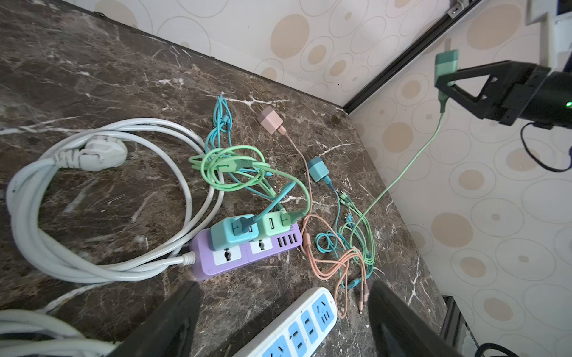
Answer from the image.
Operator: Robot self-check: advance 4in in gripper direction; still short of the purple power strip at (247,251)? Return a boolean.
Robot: true
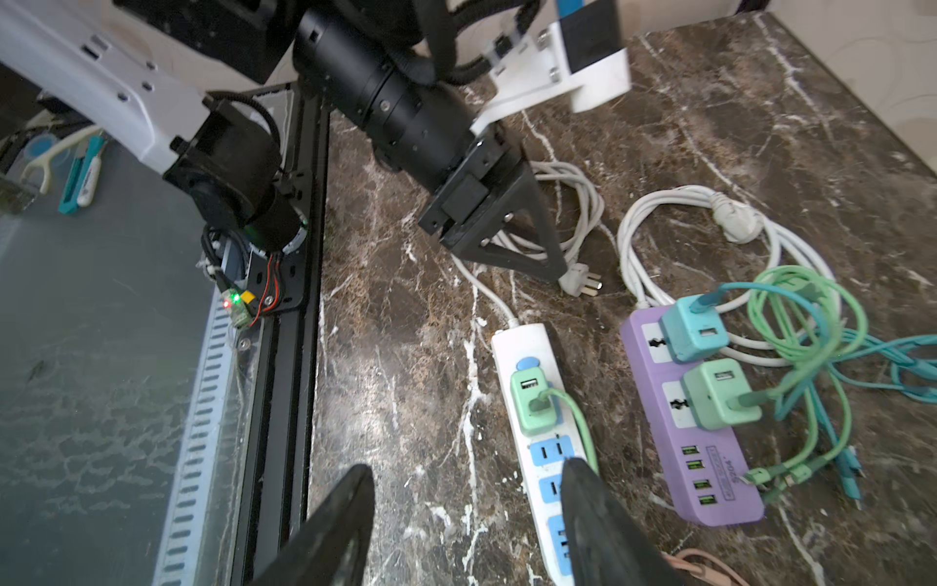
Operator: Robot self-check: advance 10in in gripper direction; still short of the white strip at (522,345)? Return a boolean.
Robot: false
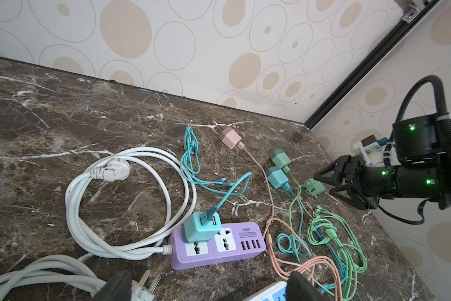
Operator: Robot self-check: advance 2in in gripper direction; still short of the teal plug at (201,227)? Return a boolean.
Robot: true
